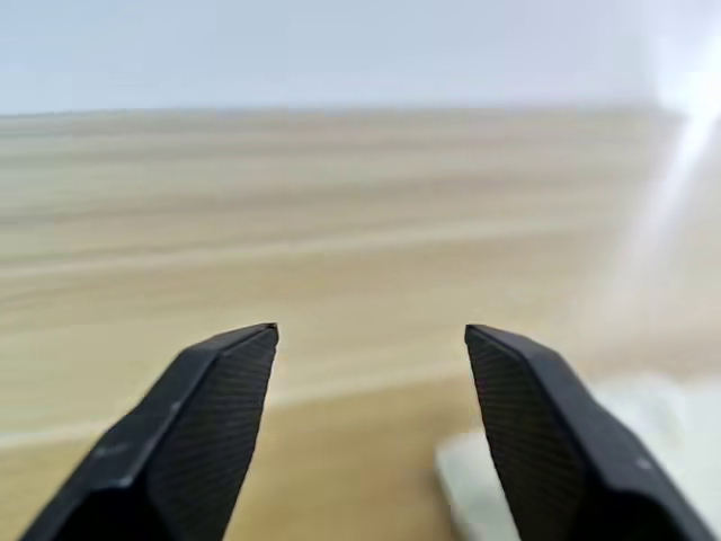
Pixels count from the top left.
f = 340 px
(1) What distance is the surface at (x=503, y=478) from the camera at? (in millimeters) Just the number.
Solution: 76
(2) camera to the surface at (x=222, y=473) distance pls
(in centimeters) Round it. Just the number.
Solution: 7
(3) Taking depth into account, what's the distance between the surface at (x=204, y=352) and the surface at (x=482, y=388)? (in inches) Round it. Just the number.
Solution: 3
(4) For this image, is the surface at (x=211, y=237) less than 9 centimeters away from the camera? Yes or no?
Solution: No
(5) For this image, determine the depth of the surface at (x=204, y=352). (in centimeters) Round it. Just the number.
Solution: 7
